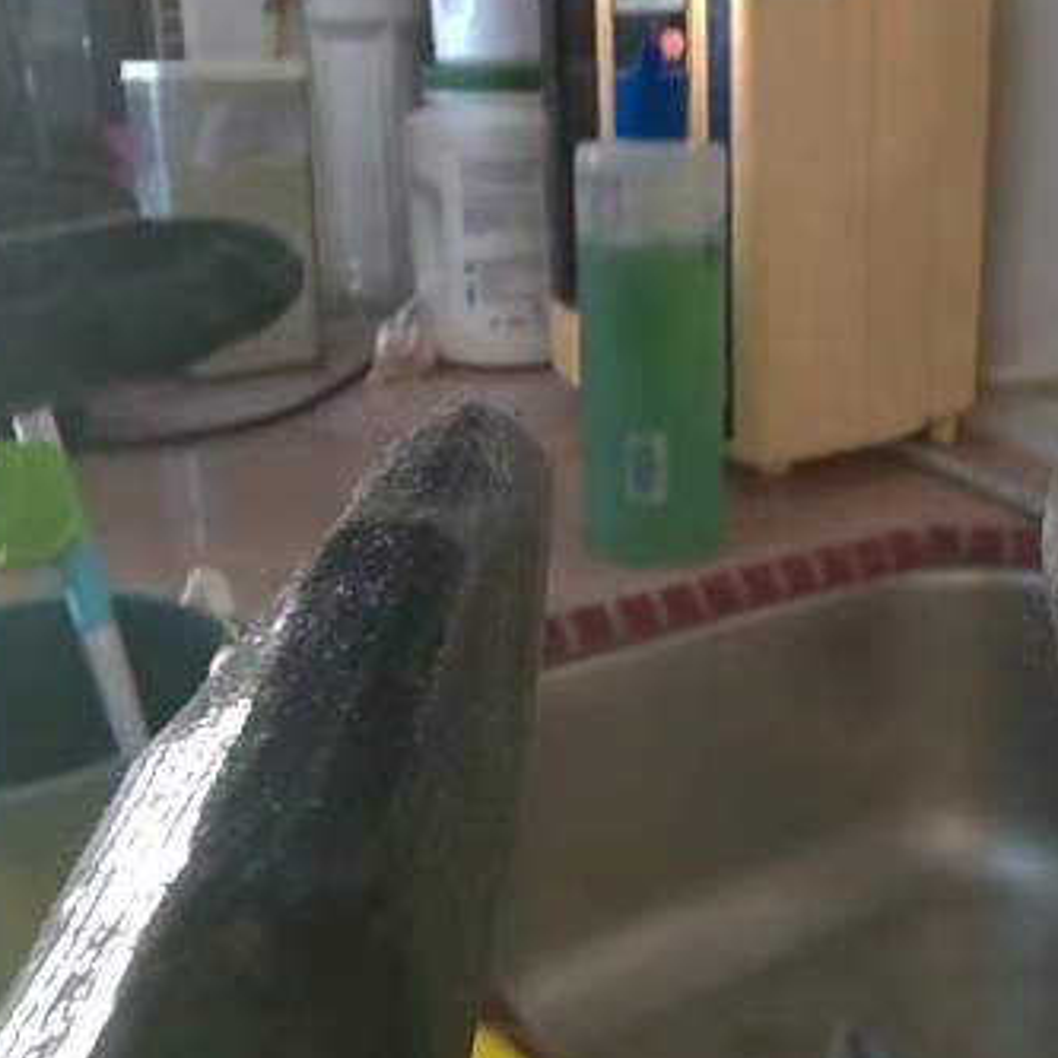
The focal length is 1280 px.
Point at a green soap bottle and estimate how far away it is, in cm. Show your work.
Location: (649, 185)
Edge pixels: (651, 52), (651, 563)
Span in the image = 563 - 52 = 511 px
Physical span: about 20.5 cm
Depth = focal length * physical span / span in the image = 1280 * 20.5 / 511 = 51.4 cm
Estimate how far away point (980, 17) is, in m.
0.620
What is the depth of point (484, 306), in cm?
82.8
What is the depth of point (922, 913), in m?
0.550
